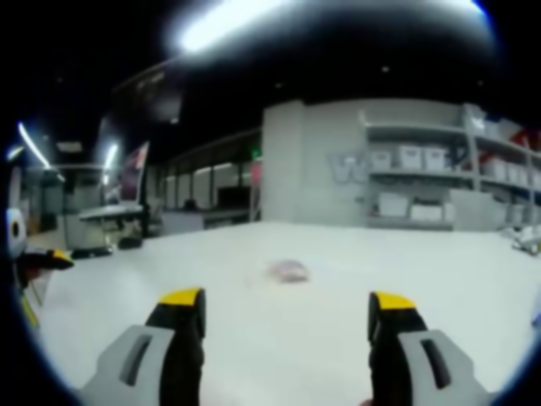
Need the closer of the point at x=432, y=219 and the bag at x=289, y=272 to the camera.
the bag at x=289, y=272
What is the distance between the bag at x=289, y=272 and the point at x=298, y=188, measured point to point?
around 237.0cm
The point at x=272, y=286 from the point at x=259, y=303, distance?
around 5.9cm
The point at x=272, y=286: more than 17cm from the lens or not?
yes
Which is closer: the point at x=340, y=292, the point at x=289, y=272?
the point at x=340, y=292
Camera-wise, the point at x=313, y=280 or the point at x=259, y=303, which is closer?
the point at x=259, y=303
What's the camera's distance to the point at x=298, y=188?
around 266.4cm
